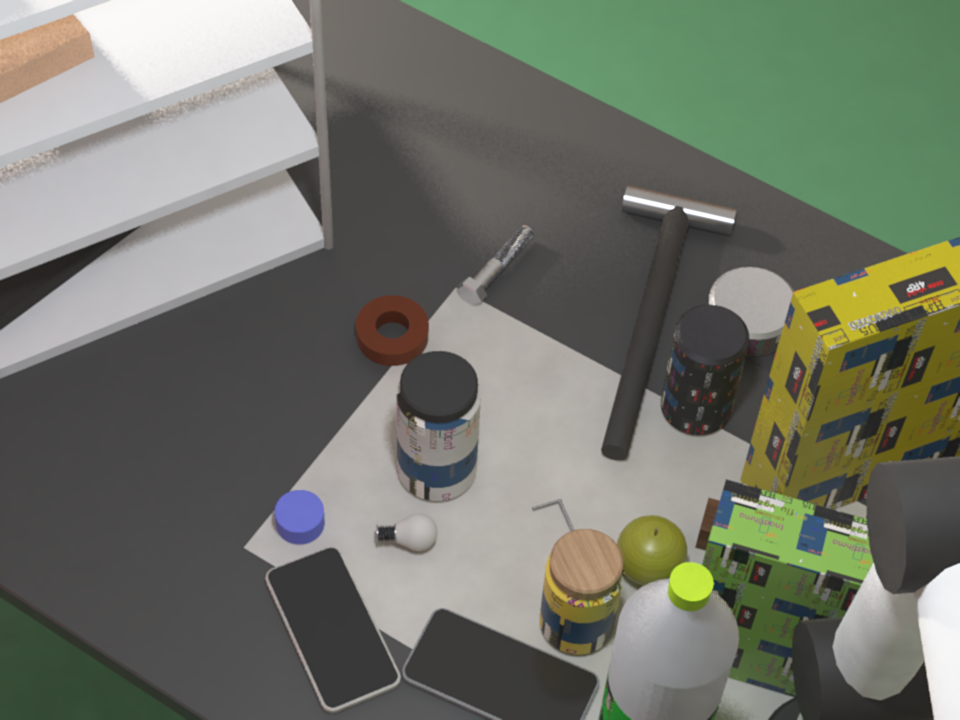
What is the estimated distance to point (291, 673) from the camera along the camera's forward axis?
160.0 cm

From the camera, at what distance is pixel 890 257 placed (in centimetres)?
187.3

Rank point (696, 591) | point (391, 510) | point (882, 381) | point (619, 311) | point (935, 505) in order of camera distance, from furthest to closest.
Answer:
point (619, 311)
point (391, 510)
point (882, 381)
point (696, 591)
point (935, 505)

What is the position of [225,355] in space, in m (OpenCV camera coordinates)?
(-0.239, -0.004, 1.781)

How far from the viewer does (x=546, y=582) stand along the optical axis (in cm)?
155.6

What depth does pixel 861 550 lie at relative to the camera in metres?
1.441

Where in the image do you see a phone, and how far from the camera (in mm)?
(496, 672), 1597 mm

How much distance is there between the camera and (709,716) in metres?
1.420

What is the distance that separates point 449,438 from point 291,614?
203 mm

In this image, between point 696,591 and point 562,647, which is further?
point 562,647

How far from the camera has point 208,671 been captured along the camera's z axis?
1598mm

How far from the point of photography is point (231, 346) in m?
1.787

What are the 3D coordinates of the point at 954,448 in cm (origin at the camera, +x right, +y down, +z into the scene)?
(42.7, 8.0, 170.5)

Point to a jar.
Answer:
[438, 425]

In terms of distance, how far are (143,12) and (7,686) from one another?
3.720 feet

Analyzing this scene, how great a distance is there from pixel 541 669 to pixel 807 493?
0.920ft

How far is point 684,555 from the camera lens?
163.0 cm

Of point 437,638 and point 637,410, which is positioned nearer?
point 437,638

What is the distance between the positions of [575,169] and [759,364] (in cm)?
28.9
